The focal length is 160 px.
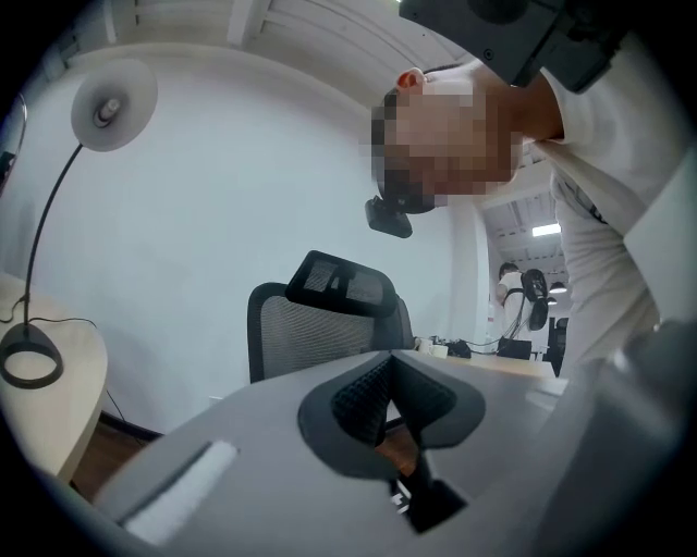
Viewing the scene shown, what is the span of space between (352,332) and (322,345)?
120 mm

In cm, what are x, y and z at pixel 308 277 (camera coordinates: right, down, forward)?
(-13.0, 0.4, 50.2)

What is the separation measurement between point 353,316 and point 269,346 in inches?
12.07

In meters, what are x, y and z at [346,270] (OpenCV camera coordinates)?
(-0.012, -0.021, 0.553)

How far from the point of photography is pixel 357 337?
603 millimetres

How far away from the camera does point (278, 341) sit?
1.553ft

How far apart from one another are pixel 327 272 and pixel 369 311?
0.214 meters

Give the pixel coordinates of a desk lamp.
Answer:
(110, 110)

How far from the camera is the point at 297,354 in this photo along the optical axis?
49.6 cm

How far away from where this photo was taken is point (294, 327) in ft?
1.649

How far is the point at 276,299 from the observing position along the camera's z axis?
0.487m

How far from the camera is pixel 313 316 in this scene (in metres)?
0.533

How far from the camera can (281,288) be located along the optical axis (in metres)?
0.493

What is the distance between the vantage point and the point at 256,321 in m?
0.453

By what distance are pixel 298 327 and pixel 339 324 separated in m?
0.143
